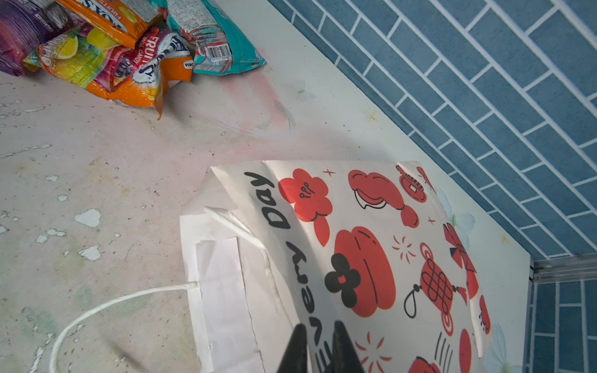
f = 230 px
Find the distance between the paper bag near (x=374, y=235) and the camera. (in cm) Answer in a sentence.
Seen from the camera, the paper bag near (x=374, y=235) lies at a depth of 17.5 cm.
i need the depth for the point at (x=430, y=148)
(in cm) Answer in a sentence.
The point at (x=430, y=148) lies at roughly 49.4 cm from the camera.
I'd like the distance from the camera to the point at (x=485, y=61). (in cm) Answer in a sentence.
The point at (x=485, y=61) appears at a camera distance of 35.5 cm.
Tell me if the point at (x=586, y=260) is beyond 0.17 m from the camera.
Yep.
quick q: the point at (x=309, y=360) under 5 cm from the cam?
Nope.
